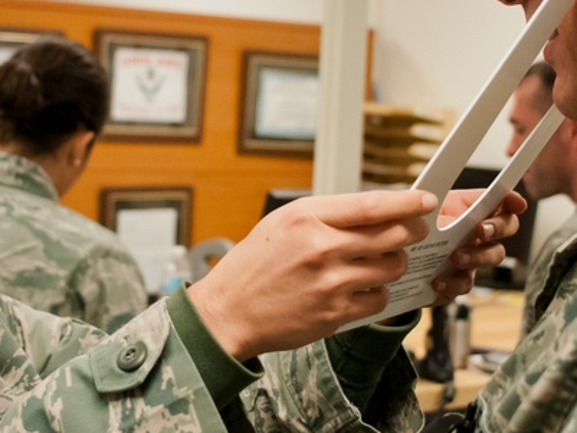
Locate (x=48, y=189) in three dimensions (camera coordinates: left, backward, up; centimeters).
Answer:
(54, -271, 6)

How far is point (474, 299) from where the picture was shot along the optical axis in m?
4.12

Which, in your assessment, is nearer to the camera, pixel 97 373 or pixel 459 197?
pixel 97 373

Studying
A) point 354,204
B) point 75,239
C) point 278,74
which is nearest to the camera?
point 354,204

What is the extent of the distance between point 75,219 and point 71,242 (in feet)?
0.34

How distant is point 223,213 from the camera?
4869mm

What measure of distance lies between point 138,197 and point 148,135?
0.78ft

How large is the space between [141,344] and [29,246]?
5.84ft

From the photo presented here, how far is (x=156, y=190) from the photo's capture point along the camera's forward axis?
4.66m

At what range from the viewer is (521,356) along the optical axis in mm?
870

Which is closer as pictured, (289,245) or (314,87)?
(289,245)

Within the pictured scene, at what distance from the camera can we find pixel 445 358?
9.37ft

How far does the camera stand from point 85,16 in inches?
174

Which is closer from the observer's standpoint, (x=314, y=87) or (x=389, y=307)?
(x=389, y=307)

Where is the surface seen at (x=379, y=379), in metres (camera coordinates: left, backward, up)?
(-0.09, -1.19, -0.16)

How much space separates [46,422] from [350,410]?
0.37m

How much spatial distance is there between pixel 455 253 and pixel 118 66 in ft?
11.7

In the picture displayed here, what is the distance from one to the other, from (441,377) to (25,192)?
104cm

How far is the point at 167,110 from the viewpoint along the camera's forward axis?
15.2ft

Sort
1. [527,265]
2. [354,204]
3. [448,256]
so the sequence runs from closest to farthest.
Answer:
[354,204]
[448,256]
[527,265]

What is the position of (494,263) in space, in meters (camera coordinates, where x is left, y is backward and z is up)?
(-0.19, -1.12, -0.04)

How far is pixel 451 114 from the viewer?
4861mm

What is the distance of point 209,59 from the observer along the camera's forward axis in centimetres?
473
